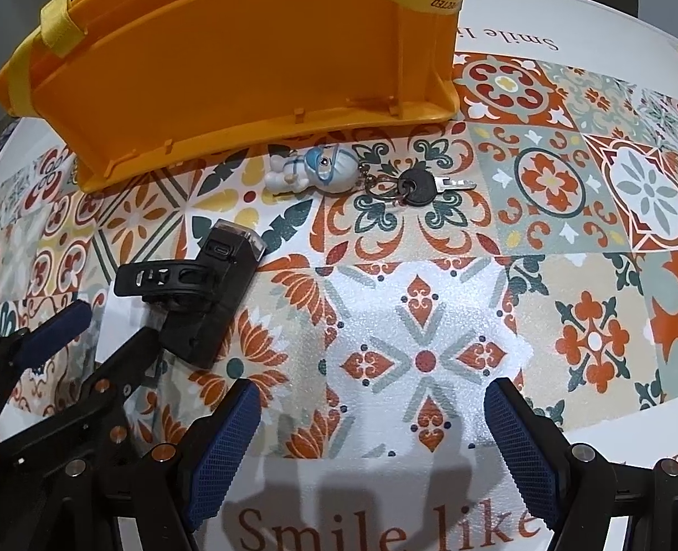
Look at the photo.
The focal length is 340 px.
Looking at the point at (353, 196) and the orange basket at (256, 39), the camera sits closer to the orange basket at (256, 39).
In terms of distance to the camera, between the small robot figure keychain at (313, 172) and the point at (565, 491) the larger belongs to the small robot figure keychain at (313, 172).
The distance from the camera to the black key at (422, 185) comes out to eighteen centimetres.
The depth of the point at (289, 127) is nineteen centimetres.
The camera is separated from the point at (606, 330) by fourteen centimetres.
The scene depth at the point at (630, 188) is seventeen centimetres.
